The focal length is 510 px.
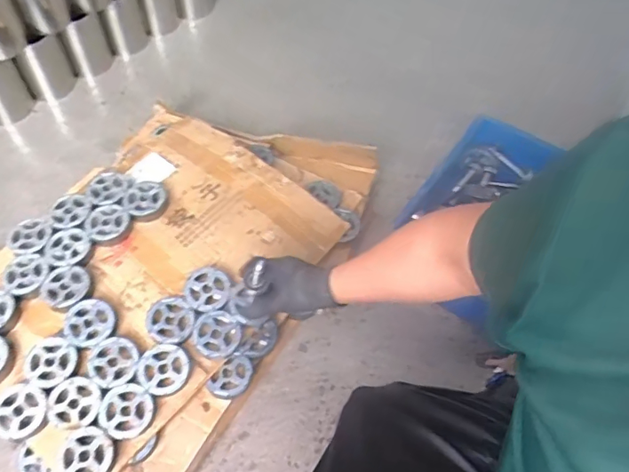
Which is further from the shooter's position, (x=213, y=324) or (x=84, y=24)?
(x=84, y=24)

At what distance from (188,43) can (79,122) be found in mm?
469

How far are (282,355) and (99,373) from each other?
1.048 ft

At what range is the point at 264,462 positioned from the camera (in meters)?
0.833

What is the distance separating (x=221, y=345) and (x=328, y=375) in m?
0.212

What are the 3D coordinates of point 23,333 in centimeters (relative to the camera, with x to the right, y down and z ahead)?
(-48.1, 16.1, 82.7)

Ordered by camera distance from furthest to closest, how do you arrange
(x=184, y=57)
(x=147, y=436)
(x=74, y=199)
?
(x=184, y=57), (x=74, y=199), (x=147, y=436)

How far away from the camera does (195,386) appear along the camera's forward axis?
82.9cm

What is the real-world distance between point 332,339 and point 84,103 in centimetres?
94.9

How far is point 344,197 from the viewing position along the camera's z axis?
1.063 meters

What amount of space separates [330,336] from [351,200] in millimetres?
288

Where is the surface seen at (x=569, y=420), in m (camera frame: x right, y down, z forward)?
(0.132, 0.095, 0.265)

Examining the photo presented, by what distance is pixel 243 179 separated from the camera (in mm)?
1008

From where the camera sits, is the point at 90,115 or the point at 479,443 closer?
the point at 479,443

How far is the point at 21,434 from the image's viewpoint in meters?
0.742

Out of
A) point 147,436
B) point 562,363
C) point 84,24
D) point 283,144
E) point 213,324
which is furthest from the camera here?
point 84,24

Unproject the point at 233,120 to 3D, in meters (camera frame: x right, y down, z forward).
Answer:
(-0.240, -0.340, 1.493)

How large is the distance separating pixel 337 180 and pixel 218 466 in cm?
63.9

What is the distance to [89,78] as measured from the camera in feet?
4.537

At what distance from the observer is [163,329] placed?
831 mm

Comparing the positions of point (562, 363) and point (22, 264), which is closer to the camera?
point (562, 363)

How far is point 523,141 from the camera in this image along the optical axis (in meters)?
1.034

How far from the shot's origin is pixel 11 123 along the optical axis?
128.3 cm
